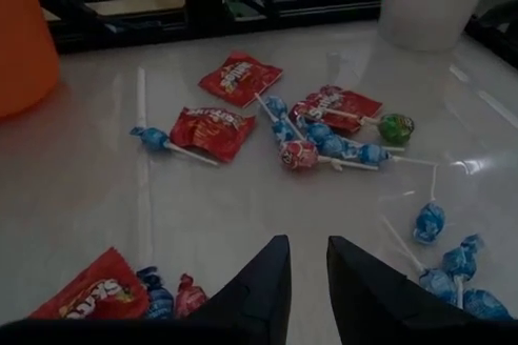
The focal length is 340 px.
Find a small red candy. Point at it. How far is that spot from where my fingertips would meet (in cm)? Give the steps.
Where the fingertips would meet: at (311, 249), depth ~ 10.9 cm
Small red candy: at (298, 151), depth ~ 29.3 cm
Ahead = object depth - fingertip depth = 29.3 - 10.9 = 18.4 cm
Right of the fingertips ~ 0.6 cm
Down from the fingertips ~ -5.2 cm
Total distance = sqrt(ahead**2 + right**2 + down**2) = sqrt(18.4**2 + 0.6**2 + (-5.2)**2) = 19.1 cm
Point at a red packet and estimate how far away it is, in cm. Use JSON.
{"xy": [103, 295], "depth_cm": 20.2}
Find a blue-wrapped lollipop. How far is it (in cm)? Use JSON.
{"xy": [459, 264], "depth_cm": 22.8}
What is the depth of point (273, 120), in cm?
34.1
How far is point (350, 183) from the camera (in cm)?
29.9
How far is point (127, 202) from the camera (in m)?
0.281
